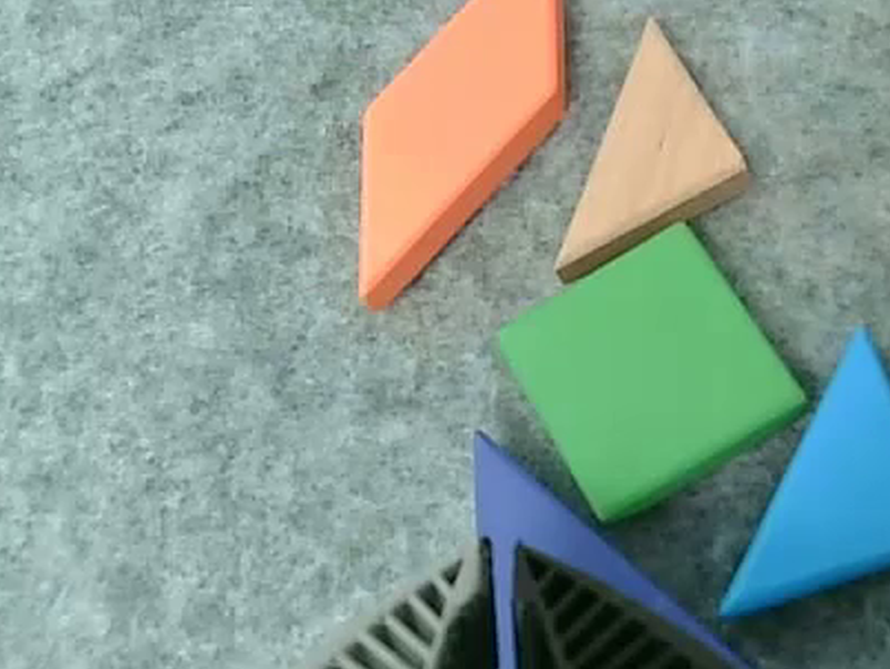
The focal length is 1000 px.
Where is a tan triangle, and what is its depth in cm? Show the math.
Position in the image: (656, 158)
Endpoints: (600, 146), (733, 196)
Size in the image = sqrt((733 - 600)**2 + (196 - 146)**2) = 142 px
Physical size ~ 2.3 cm
Distance from the camera = focal length * physical size / size in the image = 1000 * 2.3 / 142 = 16.2 cm
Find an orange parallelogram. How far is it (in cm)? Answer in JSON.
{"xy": [463, 111], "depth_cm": 17.1}
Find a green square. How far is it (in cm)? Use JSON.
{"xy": [652, 364], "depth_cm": 14.9}
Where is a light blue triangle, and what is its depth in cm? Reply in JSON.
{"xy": [851, 479], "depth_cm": 13.7}
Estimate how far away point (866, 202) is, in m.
0.163
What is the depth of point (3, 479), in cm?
17.0
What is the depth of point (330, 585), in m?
0.159
